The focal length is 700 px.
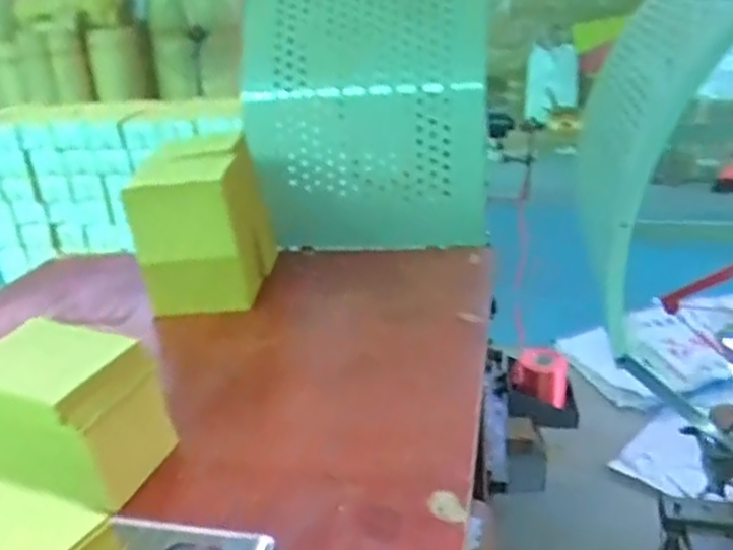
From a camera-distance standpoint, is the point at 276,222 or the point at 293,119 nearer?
the point at 293,119

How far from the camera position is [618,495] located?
198.5cm

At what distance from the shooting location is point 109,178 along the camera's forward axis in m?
2.587

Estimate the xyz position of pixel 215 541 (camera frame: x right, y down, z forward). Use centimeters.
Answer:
(-11.0, 19.4, 50.8)

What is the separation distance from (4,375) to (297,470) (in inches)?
12.14

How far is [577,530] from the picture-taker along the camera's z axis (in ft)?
6.125

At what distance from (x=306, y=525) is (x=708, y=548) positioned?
4.002 feet

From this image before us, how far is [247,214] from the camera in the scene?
111.6 cm

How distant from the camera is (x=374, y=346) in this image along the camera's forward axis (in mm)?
899

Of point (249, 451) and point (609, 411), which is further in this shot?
point (609, 411)

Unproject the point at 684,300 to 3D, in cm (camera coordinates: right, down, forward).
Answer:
(58.8, 4.8, 128.5)

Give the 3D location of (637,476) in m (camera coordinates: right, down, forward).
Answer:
(0.784, 0.584, 2.017)

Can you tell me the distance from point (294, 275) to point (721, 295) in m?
0.760

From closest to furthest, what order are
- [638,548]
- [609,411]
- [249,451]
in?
[249,451] < [638,548] < [609,411]

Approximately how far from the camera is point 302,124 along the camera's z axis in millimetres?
1278

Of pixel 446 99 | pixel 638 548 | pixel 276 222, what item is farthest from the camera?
pixel 638 548

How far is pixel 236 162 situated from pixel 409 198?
379 mm

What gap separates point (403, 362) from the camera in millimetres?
926

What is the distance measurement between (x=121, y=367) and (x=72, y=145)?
2.098 m

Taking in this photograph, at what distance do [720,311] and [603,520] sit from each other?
2.986ft

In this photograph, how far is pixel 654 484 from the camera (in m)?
2.010

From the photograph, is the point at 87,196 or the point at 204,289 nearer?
the point at 204,289

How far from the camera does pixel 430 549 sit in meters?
0.630
